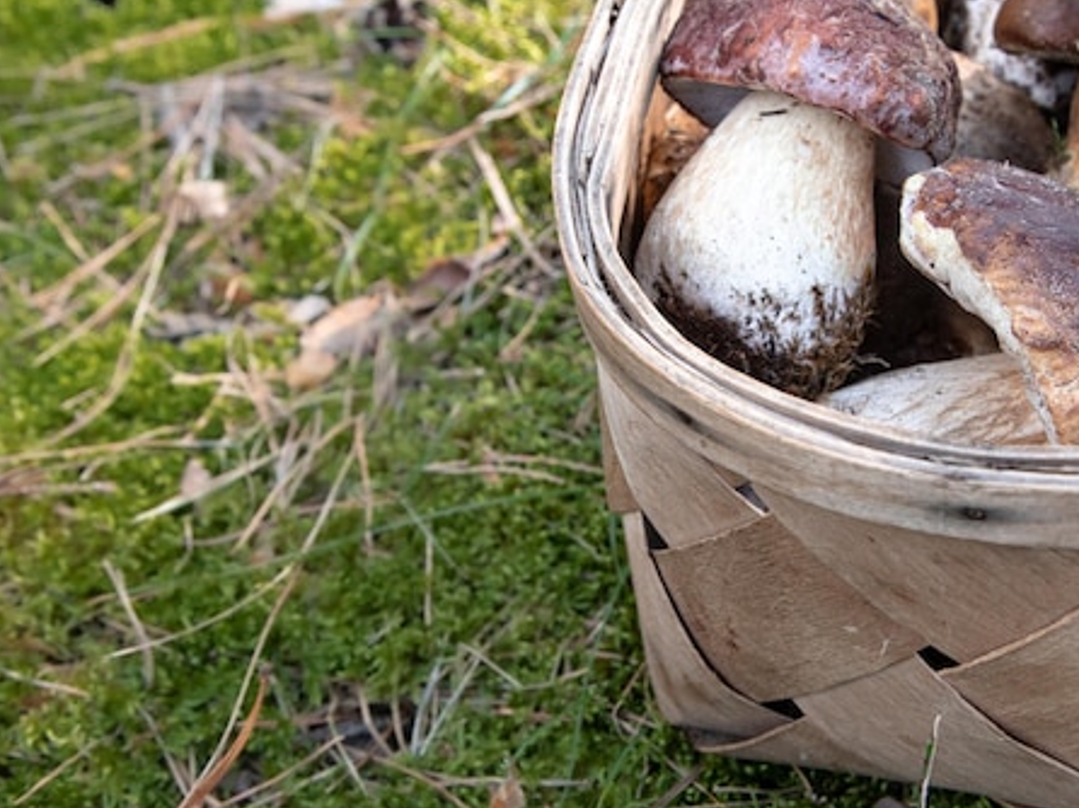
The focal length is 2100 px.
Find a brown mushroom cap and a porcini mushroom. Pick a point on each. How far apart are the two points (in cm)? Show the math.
Brown mushroom cap: pixel (818, 59), depth ≈ 57.2 cm
Porcini mushroom: pixel (789, 163), depth ≈ 59.9 cm
Difference in the image plane ≈ 2.7 cm
Depth difference = 59.9 − 57.2 = 2.7 cm
Total distance = √(difference in the image plane² + depth difference²) = √(2.7² + 2.7²) = 3.8 cm
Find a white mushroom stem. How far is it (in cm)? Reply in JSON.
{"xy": [770, 243], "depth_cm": 59.7}
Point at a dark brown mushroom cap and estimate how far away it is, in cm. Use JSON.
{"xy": [1063, 301], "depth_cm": 53.2}
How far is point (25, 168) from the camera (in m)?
0.88
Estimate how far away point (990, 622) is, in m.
0.51
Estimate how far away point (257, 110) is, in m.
0.90
